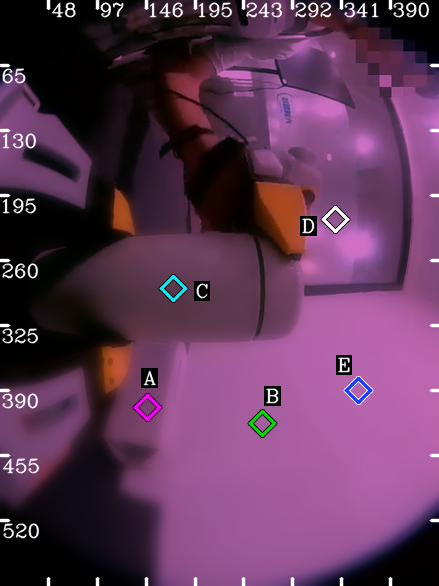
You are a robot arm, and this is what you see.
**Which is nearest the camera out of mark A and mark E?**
mark A

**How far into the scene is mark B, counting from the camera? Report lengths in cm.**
39.0 centimetres

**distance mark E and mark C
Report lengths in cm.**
64.1 centimetres

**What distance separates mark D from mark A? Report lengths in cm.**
118.9 centimetres

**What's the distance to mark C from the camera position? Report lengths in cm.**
7.6 centimetres

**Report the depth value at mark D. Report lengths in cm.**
92.4 centimetres

